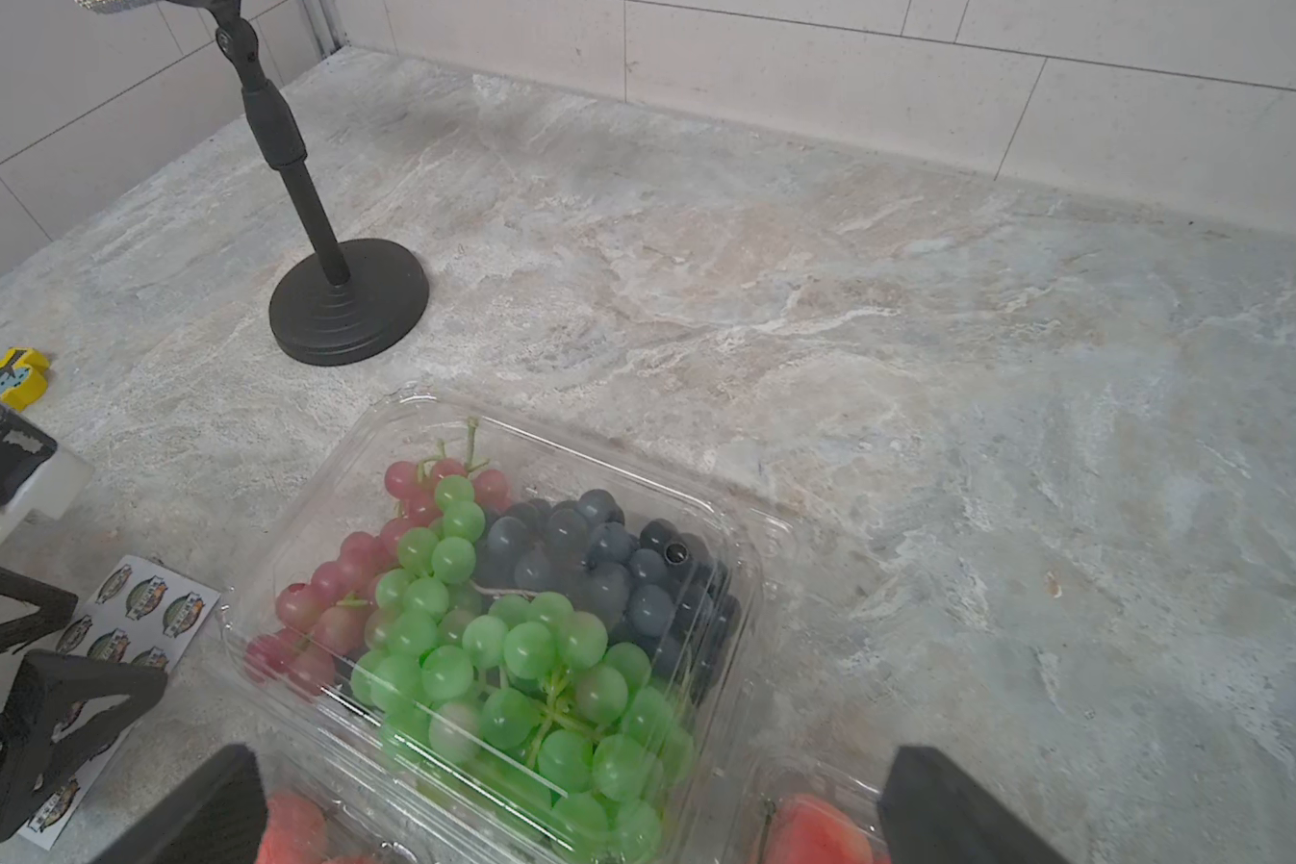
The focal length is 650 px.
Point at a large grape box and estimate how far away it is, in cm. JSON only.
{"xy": [493, 617], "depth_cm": 24.5}
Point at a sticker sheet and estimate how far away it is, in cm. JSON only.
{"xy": [139, 621], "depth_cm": 34.7}
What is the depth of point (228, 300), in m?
0.503
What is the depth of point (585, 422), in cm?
39.7
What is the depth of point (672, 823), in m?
0.219
